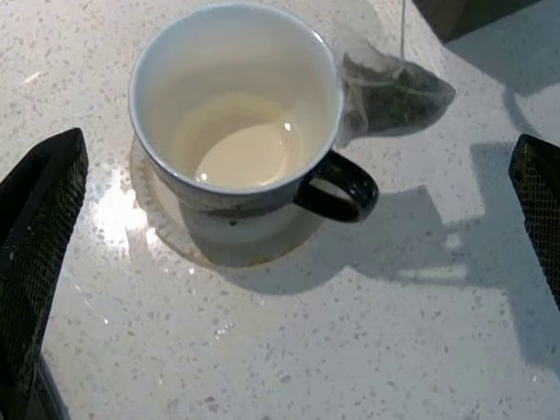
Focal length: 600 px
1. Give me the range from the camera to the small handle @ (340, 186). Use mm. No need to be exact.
266 mm
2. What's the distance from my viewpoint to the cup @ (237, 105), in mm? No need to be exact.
319 mm
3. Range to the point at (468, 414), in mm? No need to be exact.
320 mm
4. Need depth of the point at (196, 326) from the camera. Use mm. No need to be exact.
320 mm
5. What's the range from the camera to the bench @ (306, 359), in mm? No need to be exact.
320 mm
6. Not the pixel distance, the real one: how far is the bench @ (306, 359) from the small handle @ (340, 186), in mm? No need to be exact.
105 mm
